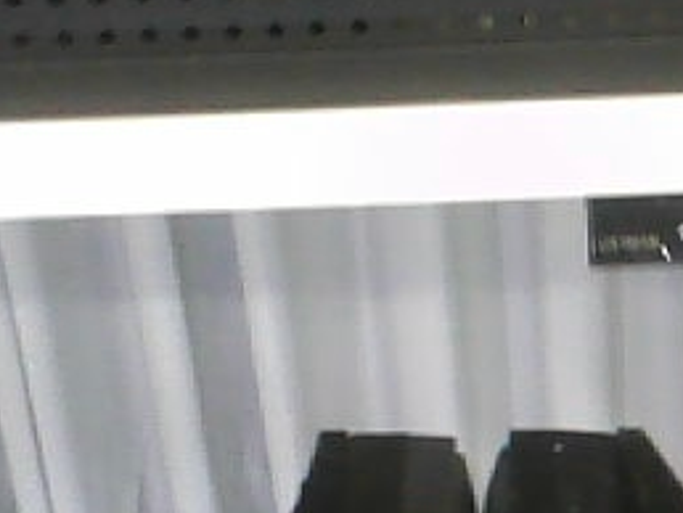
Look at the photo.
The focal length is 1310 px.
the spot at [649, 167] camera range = 0.5 meters.
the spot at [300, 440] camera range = 1.4 meters.
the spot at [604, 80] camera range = 0.5 meters.
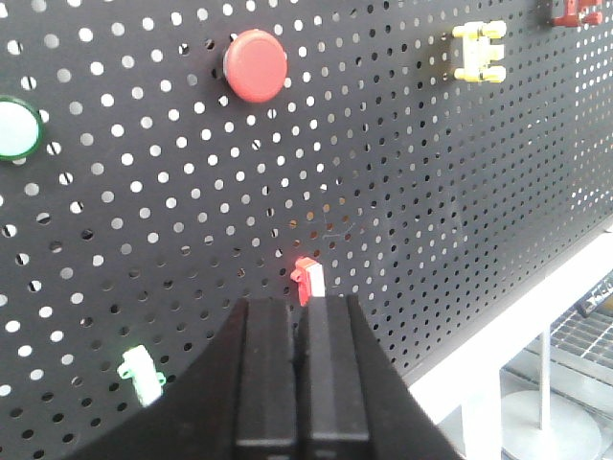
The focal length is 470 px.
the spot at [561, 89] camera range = 0.5 meters.
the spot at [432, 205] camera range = 0.4 meters.
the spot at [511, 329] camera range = 0.5 meters.
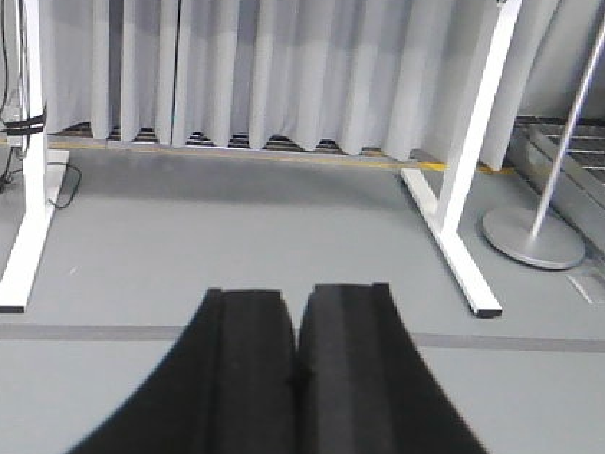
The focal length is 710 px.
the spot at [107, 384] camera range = 1.3 meters.
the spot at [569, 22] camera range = 2.2 meters.
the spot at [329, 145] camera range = 2.2 meters.
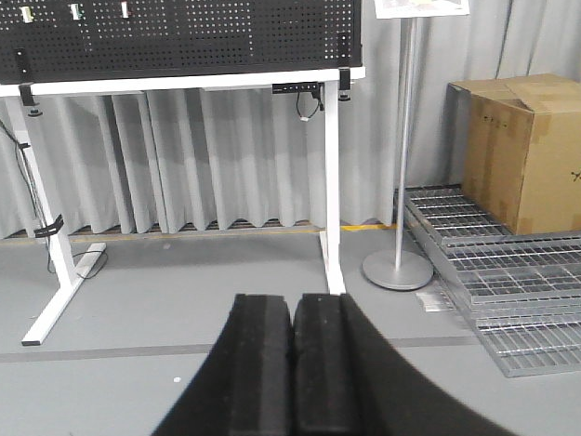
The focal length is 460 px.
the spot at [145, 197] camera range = 2.2 meters.
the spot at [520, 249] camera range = 1.7 meters.
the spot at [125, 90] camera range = 1.3 meters.
